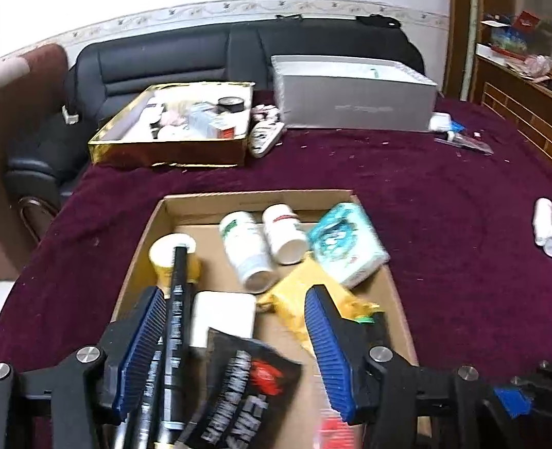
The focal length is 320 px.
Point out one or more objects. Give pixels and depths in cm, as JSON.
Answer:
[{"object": "cardboard box", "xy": [148, 236], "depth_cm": 27.1}]

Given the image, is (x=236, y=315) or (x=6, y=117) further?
(x=6, y=117)

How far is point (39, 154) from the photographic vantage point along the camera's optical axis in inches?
37.67

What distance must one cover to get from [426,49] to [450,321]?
1.889 meters

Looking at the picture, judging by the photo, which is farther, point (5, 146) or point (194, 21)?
point (194, 21)

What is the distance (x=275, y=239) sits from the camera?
279 mm

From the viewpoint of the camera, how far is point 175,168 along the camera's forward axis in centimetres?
41.6

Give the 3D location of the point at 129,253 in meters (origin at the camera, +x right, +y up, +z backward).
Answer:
(-0.148, -0.031, -0.296)

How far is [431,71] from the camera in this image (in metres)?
1.621

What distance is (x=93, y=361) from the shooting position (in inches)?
2.65

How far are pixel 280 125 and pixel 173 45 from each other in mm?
1133

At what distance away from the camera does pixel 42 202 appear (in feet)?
3.330

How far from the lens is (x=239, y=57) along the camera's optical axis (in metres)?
1.301

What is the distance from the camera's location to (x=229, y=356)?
0.581ft

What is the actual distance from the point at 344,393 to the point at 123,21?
1.842 meters

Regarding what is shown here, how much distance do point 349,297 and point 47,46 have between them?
73.98 inches

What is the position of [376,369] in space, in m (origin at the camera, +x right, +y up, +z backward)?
(0.028, -0.038, -0.075)

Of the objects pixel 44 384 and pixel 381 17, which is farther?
pixel 381 17
